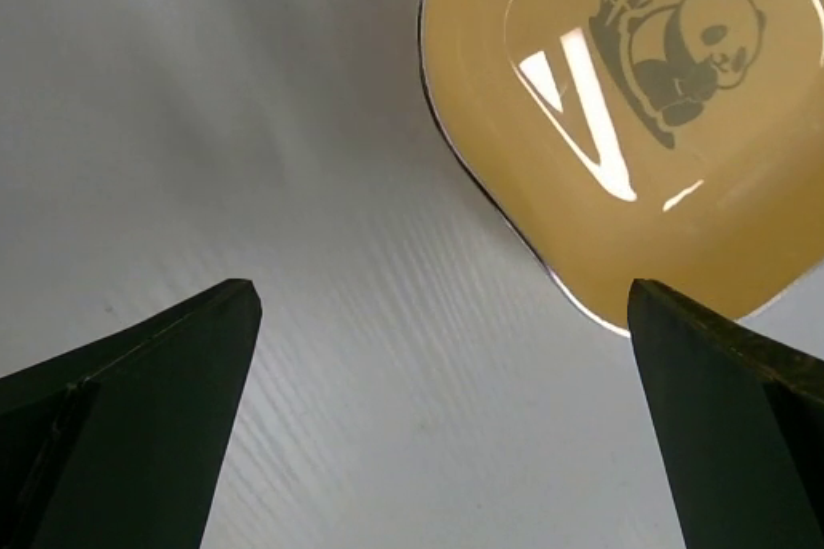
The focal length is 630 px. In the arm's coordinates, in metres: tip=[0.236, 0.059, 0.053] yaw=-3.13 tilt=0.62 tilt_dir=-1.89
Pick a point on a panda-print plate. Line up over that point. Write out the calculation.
Panda-print plate: pixel (693, 37)
Where the gripper would land: (413, 234)
Gap right in the picture ≈ 0.087 m
Gap up in the picture ≈ 0.057 m
Picture right, in the arm's axes = (cos(yaw), sin(yaw)) = (cos(-3.13), sin(-3.13)) = (-1.000, -0.012)
Picture up, in the arm's axes = (-sin(yaw), cos(yaw)) = (0.012, -1.000)
Move = gap right × picture right + gap up × picture up = 0.087 × (-1.000, -0.012) + 0.057 × (0.012, -1.000) = (-0.086, -0.058) m
New position = tip + move = (0.236, 0.059) + (-0.086, -0.058) = (0.150, 0.001) m
Length of the move = √((-0.086)² + (-0.058)²) = 0.104 m
Lined up before moving (within 0.02 m)? 0.104 ≥ 0.02, so no
